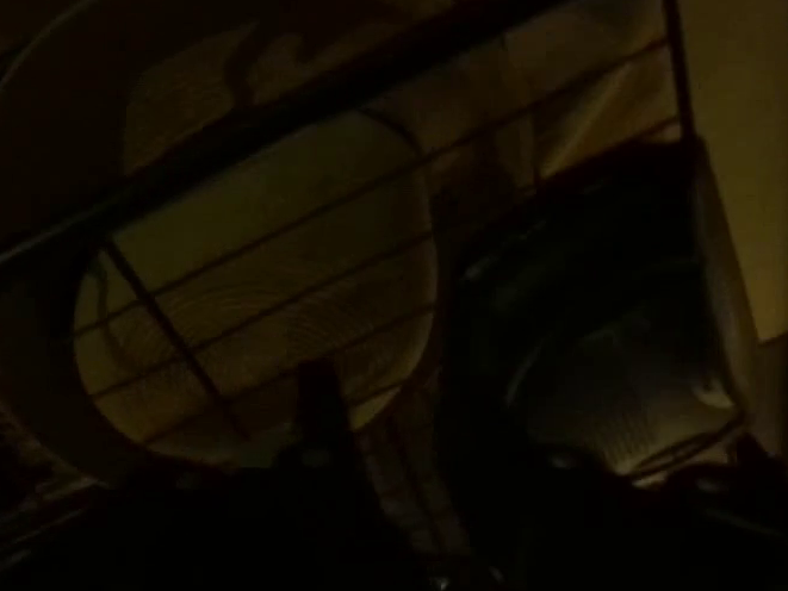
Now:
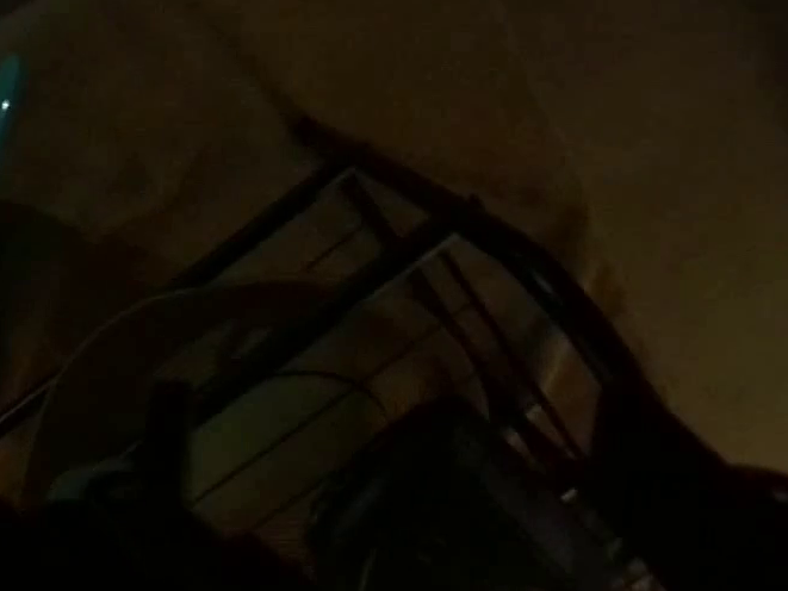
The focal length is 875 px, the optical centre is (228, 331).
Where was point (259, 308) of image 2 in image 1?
[295, 9]
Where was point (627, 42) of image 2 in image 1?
out of view
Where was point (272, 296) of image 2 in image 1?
out of view
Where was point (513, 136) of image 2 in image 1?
out of view
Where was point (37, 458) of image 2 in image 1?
out of view
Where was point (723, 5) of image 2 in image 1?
out of view
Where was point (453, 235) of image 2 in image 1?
out of view
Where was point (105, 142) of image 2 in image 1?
out of view
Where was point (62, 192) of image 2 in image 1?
out of view
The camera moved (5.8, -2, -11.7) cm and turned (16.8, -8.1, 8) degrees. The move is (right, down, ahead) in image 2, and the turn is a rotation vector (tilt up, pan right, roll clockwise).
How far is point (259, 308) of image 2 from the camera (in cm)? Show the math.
In image 1: (295, 9)
Lens distortion: small
Corrected for the turn = (295, 9) rotated by (-16.8, 8.1, -8) degrees = (388, 261)
Disparity in x = 388 - 259 = 129 px
Pixels from centre = 388 - 228 = 160 px
Depth = (focal length * move right - pixels from centre * move ahead) / disparity = (875 * 5.8 - 160 * (-11.7)) / 129 = (5075 - (-1872)) / 129 = 6947 / 129 = 53.9 cm
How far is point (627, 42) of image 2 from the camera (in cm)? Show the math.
In image 1: out of view, so can't triangulate
Estimated depth ~ 72.2 cm
